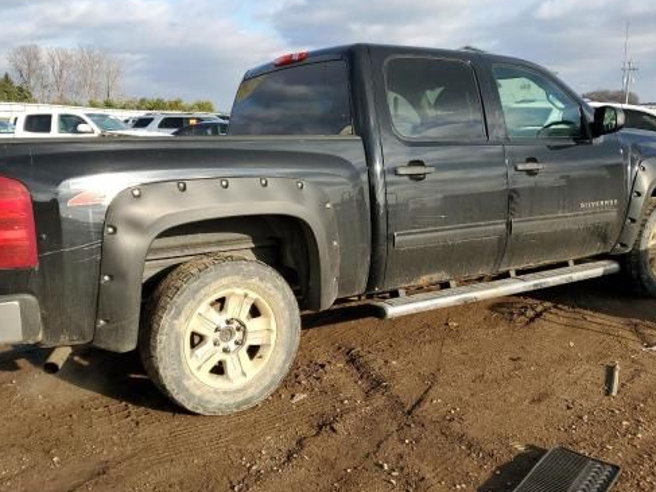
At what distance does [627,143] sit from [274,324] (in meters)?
3.21

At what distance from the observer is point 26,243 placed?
2770 mm

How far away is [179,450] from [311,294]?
1.09 m

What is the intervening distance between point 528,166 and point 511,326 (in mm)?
1236

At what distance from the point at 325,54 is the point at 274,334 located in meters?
1.80

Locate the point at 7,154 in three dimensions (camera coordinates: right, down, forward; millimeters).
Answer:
(-1357, -388, 2730)

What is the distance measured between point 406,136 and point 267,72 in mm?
1330

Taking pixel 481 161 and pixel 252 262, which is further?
pixel 481 161

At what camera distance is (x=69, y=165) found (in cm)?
279

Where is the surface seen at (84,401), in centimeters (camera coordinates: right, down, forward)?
(-137, 87, 362)

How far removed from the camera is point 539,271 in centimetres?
489

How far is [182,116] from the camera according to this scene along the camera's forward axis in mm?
20885

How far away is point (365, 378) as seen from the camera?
3900 millimetres

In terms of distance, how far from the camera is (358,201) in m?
3.62

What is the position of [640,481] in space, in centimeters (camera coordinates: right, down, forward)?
(132, 99, 276)

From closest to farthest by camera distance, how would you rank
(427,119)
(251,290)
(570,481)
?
(570,481), (251,290), (427,119)

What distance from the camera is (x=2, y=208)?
2.72m

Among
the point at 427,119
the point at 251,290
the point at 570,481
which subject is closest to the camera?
the point at 570,481

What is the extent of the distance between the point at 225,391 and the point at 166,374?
341 millimetres

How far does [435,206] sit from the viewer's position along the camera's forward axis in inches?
153

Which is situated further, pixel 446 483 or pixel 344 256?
pixel 344 256

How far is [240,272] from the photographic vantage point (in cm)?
329

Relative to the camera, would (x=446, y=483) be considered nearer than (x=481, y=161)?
Yes
